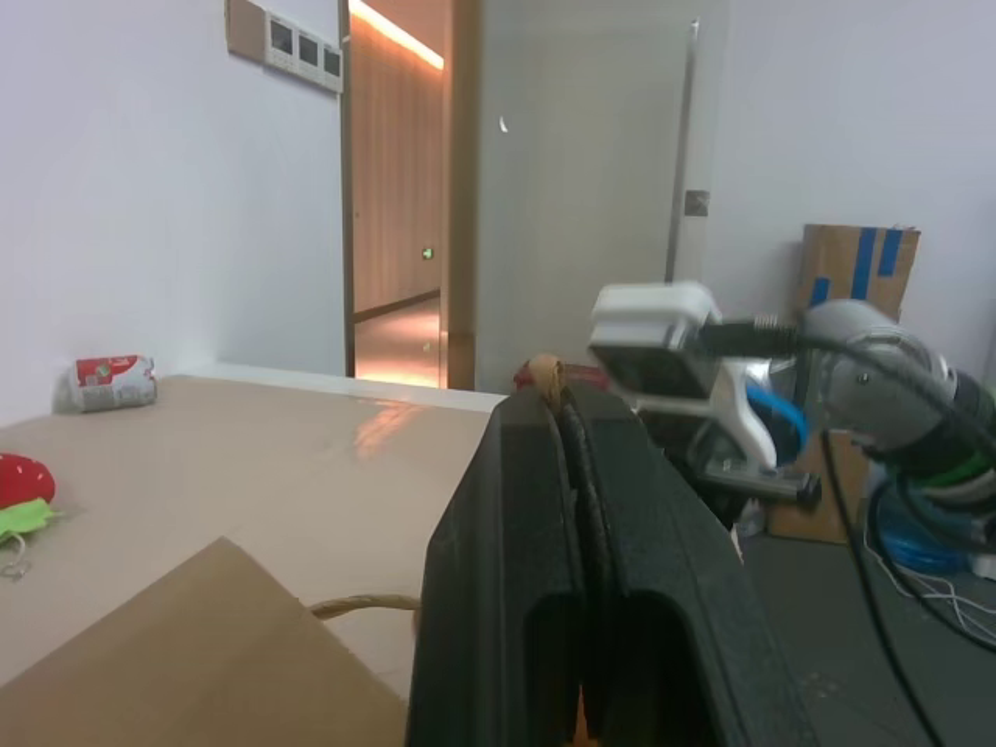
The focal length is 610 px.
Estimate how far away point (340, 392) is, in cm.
86.2
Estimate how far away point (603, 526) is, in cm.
6.1
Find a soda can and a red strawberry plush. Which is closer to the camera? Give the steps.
Soda can: at (119, 382), depth ≈ 74.8 cm
Red strawberry plush: at (25, 478), depth ≈ 47.5 cm
Comparison: 47.5 < 74.8
Closer: red strawberry plush
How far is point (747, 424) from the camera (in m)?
0.237
